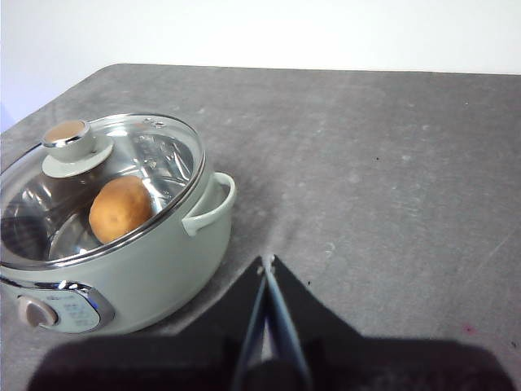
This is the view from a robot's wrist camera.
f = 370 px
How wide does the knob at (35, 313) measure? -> 3.0 cm
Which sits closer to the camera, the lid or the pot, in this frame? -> the pot
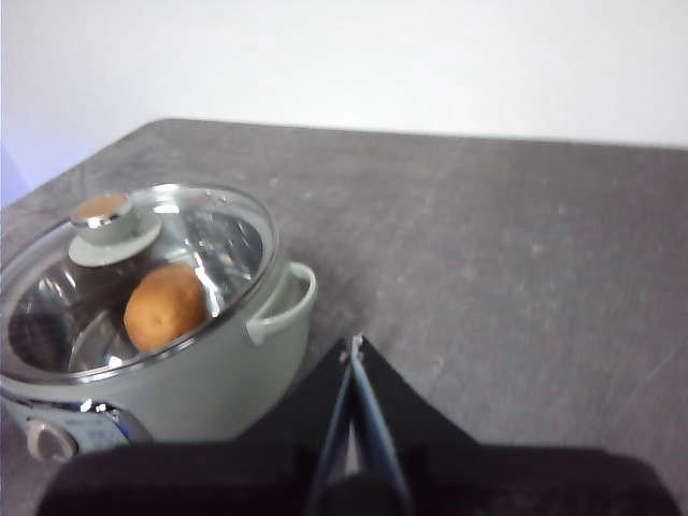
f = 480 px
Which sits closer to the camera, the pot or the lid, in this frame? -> the pot
